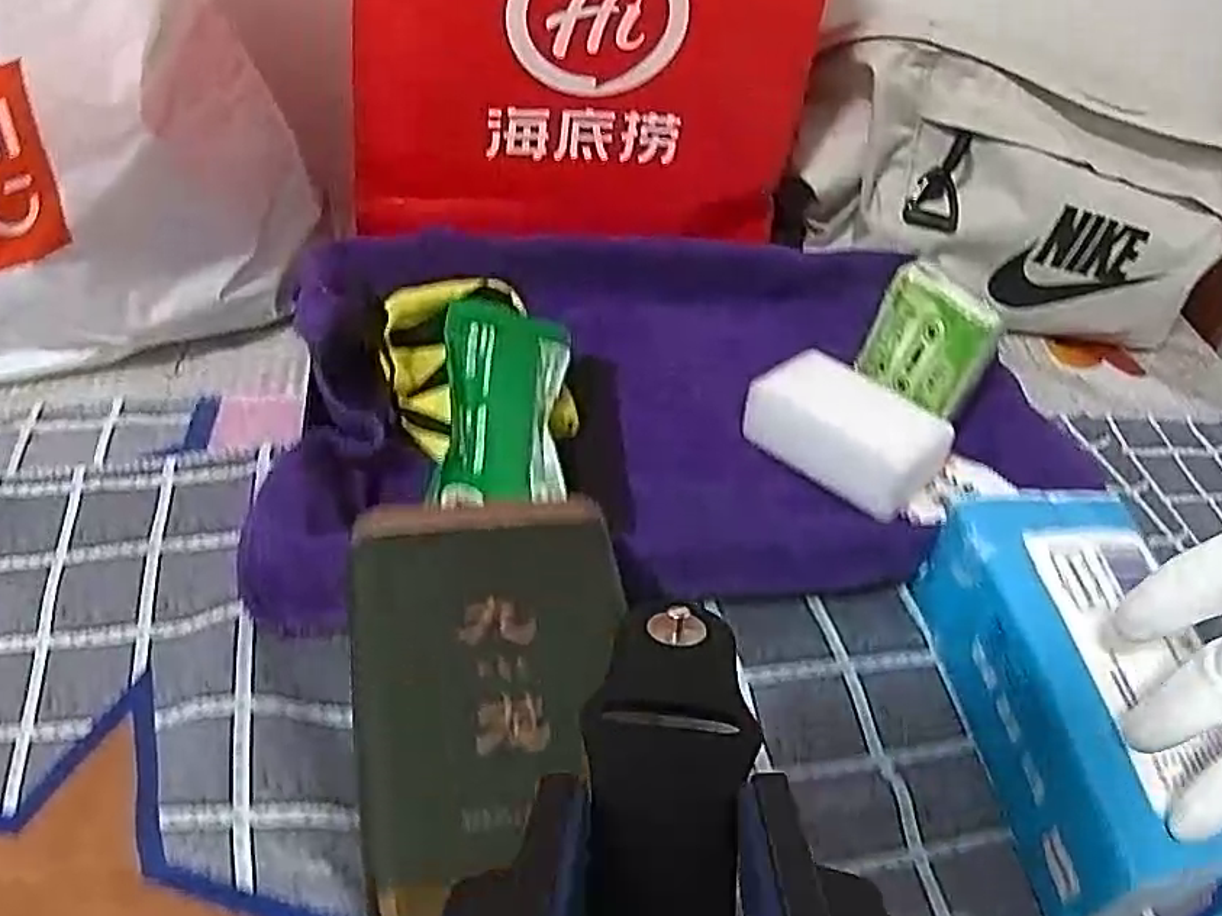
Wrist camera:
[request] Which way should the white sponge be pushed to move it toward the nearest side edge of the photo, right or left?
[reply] right
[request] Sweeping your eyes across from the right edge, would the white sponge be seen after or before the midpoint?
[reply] before
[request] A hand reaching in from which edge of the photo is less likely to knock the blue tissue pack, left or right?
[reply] left
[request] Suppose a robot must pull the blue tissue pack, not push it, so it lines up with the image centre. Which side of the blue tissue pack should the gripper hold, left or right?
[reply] left
